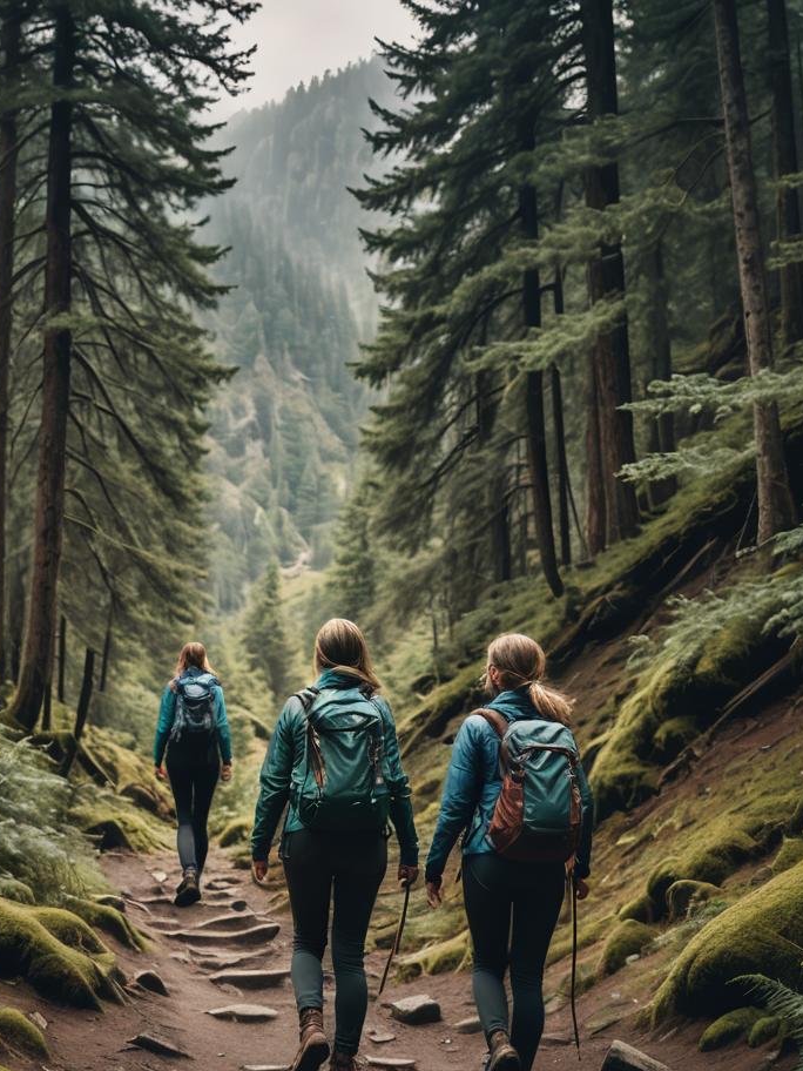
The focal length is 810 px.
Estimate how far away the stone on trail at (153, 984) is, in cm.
583.6
